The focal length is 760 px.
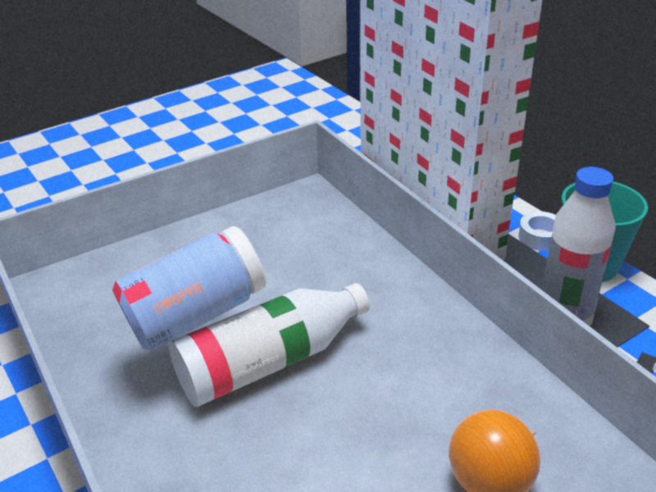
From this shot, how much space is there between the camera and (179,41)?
9.947ft

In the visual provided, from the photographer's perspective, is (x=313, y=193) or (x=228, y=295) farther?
(x=313, y=193)

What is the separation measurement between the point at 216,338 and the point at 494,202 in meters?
0.295

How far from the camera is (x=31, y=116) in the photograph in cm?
254.7

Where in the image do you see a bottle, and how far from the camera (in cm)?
(261,340), 65.7 cm

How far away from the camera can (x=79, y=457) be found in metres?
0.540

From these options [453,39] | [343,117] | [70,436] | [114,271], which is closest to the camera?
[70,436]

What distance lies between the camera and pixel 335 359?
0.709 metres

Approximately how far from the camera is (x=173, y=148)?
3.410 ft

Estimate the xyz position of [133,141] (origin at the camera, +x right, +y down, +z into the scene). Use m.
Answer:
(-0.270, -0.145, 1.059)

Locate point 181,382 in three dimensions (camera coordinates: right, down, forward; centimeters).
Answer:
(-13.0, 12.1, 67.7)

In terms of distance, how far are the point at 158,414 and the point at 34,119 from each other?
2.116 meters

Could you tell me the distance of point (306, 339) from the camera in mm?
675

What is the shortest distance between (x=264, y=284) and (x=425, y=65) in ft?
0.831

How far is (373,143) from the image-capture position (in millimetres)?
848

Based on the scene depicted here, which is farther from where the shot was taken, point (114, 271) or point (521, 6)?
point (114, 271)

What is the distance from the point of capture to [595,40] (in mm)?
2926

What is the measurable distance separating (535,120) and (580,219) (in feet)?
6.107
